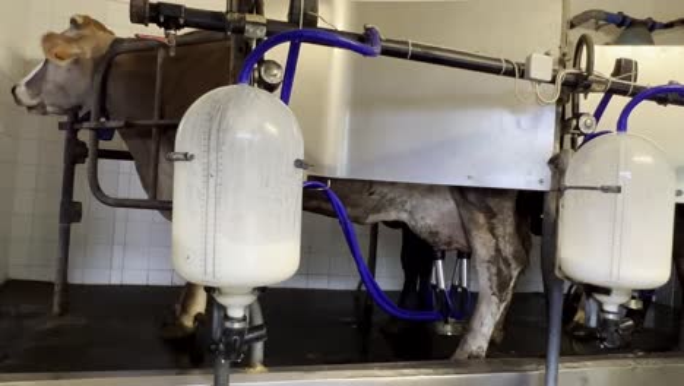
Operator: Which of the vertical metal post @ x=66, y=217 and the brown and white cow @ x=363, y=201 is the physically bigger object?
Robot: The brown and white cow
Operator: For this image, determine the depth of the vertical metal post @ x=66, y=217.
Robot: 3.35 meters
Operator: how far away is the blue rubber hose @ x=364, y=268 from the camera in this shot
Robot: 3.52 meters
